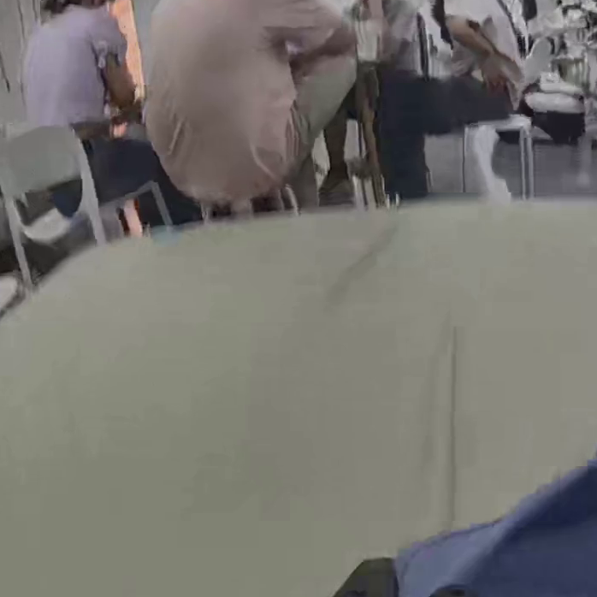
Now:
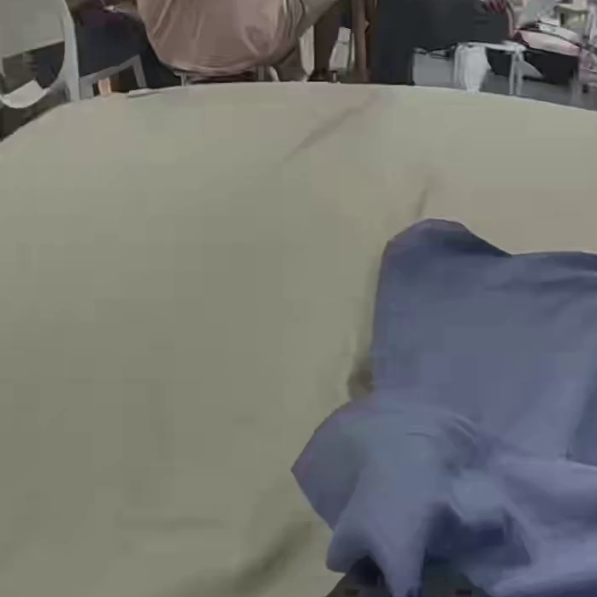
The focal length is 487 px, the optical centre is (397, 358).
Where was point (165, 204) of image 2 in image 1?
[204, 394]
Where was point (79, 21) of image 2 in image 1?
[91, 151]
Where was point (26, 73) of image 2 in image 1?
[47, 203]
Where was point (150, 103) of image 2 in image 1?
[176, 250]
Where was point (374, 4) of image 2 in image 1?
[377, 93]
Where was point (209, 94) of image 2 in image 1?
[232, 235]
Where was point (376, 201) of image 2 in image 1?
[412, 377]
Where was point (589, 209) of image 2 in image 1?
out of view
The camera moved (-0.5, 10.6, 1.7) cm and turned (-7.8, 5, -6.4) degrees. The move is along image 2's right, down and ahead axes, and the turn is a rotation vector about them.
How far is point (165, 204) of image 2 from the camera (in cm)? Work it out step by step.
In image 1: (204, 394)
Lens distortion: too large to triangulate
Estimated depth ~ 44.7 cm
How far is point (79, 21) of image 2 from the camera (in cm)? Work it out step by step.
In image 1: (91, 151)
Lens distortion: too large to triangulate
Estimated depth ~ 98.0 cm
